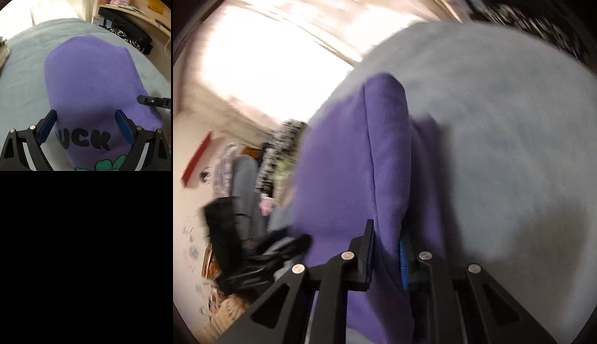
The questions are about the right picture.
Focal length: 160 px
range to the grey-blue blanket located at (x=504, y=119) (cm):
13.3
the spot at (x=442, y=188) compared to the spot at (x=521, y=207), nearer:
spot at (x=521, y=207)
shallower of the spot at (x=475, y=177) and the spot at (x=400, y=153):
spot at (x=400, y=153)
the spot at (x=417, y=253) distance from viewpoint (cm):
8.0
